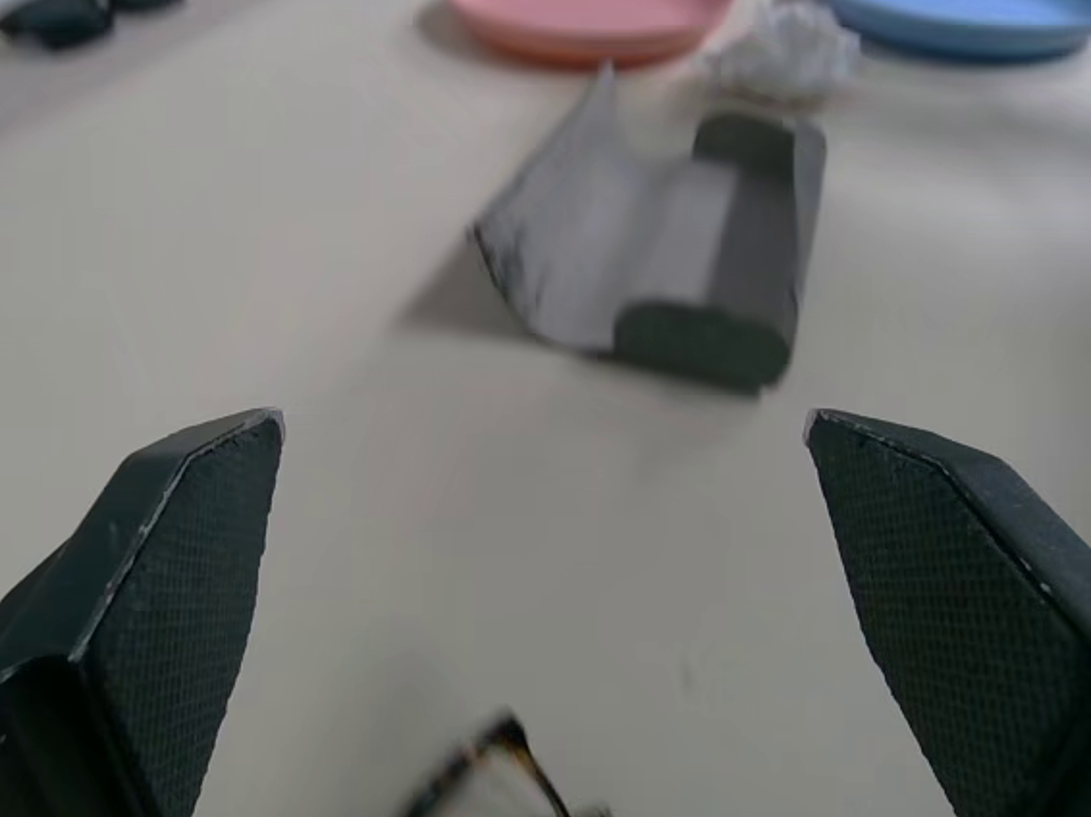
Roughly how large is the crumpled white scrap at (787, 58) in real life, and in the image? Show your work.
Physical size ≈ 6.2 cm
Endpoints: (740, 99), (834, 20)
Apparent size = √((834 − 740)² + (99 − 20)²) = 123 px
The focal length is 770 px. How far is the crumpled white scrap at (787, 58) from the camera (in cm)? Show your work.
Distance from the camera = focal length × physical size / apparent size = 770 × 6.2 / 123 = 38.8 cm
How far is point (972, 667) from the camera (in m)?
0.068
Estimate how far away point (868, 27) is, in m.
0.462
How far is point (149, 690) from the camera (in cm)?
6.4
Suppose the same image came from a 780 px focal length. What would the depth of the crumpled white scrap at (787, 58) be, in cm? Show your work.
Distance from the camera = focal length × physical size / apparent size = 780 × 6.2 / 123 = 39.3 cm
